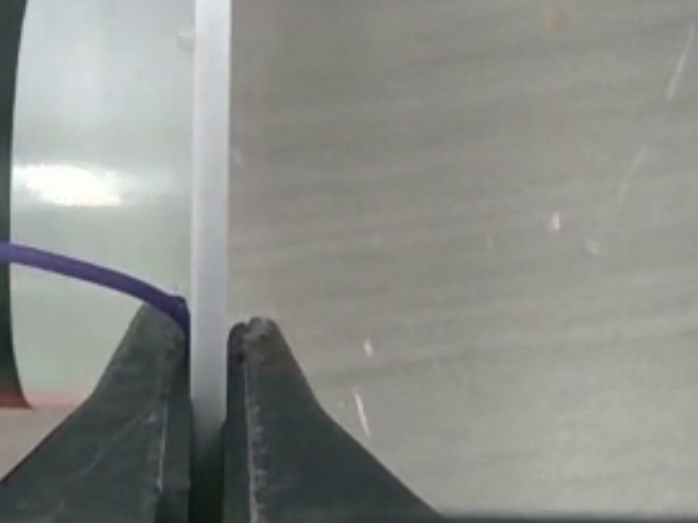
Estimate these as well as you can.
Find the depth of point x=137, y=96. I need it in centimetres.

Its depth is about 15.6 centimetres.

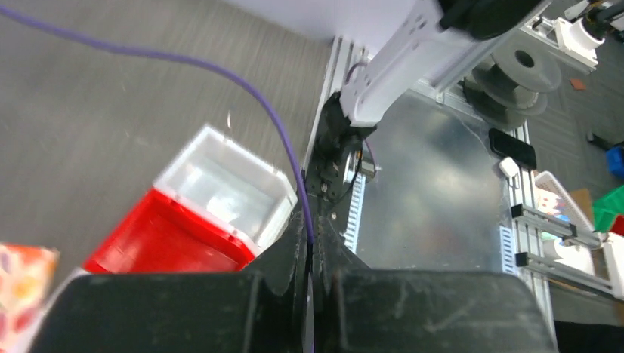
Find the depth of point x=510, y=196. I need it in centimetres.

Its depth is about 76.4 centimetres.

